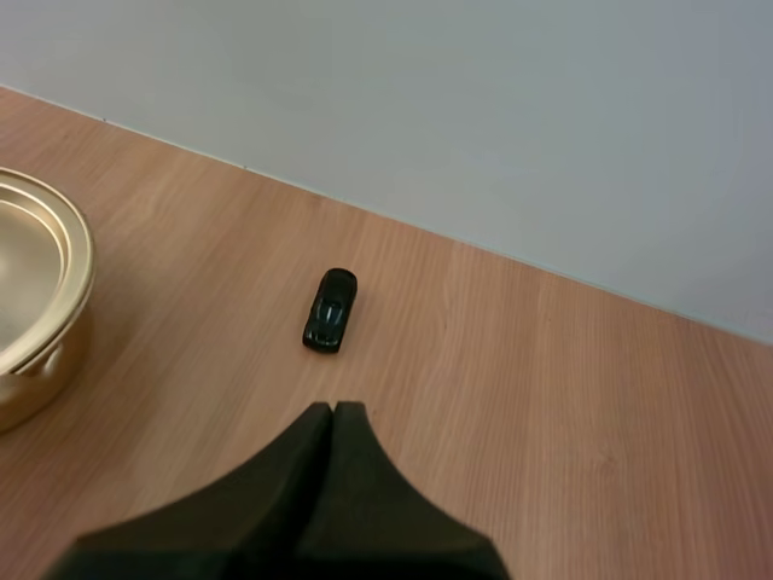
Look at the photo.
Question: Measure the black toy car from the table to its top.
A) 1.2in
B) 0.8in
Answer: B

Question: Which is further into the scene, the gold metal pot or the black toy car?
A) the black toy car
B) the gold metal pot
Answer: A

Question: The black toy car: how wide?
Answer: 1.0in.

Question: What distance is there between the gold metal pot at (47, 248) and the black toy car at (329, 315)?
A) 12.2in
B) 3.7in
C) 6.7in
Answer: C

